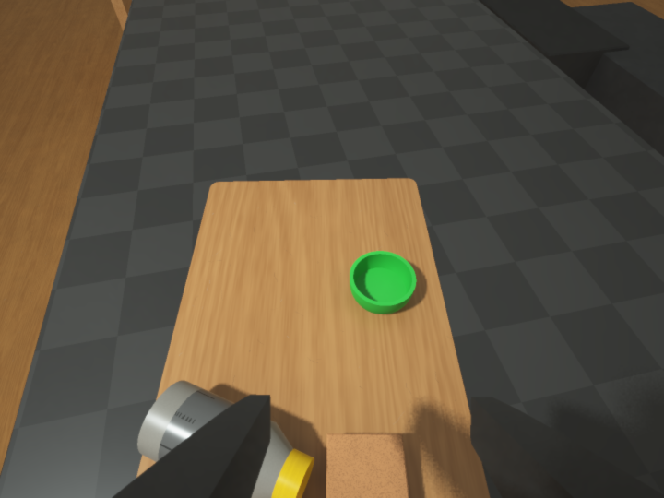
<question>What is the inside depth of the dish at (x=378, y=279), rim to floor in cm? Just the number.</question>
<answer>2</answer>
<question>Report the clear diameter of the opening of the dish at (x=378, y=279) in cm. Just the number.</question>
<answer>5</answer>
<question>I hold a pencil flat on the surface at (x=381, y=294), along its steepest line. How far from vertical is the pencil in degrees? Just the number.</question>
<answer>90</answer>
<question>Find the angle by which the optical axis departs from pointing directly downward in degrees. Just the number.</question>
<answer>39</answer>
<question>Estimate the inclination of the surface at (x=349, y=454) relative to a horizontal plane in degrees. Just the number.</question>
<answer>0</answer>
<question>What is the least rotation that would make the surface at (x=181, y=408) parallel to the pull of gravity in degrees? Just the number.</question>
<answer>77</answer>
